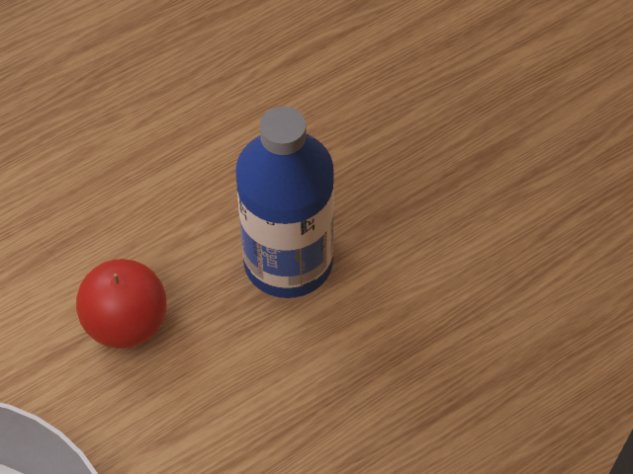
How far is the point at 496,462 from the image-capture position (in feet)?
3.595

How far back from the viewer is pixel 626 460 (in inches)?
19.87

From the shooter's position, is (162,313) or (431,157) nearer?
(162,313)

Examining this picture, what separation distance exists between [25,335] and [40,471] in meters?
0.115

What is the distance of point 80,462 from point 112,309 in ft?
0.363

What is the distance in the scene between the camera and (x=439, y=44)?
129.1 centimetres

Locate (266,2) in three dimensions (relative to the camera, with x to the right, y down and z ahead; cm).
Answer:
(-4.1, -19.3, 131.6)

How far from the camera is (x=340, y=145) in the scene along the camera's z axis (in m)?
1.238

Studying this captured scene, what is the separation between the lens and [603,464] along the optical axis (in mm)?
1094

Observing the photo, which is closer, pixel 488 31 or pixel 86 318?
pixel 86 318

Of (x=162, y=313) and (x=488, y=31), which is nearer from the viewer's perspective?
(x=162, y=313)

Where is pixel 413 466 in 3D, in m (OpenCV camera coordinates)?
(0.067, 0.157, 1.095)

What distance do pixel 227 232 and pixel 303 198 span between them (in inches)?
5.70

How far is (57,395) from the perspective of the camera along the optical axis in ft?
3.692

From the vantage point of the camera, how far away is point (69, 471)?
1062 millimetres

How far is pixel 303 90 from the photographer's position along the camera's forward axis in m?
1.267

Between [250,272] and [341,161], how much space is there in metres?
0.128
